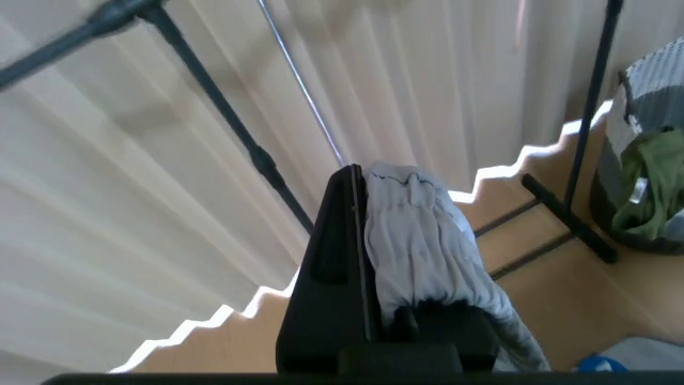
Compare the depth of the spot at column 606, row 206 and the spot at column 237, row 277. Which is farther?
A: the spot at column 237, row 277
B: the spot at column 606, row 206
A
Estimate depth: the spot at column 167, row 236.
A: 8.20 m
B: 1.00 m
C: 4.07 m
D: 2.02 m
B
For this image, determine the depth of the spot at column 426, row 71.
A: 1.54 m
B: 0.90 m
B
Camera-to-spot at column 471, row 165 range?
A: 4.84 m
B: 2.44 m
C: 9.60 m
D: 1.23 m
D
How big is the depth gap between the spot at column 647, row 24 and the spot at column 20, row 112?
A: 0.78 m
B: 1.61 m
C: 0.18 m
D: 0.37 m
D
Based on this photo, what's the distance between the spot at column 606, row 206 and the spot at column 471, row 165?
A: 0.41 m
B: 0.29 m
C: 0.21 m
A
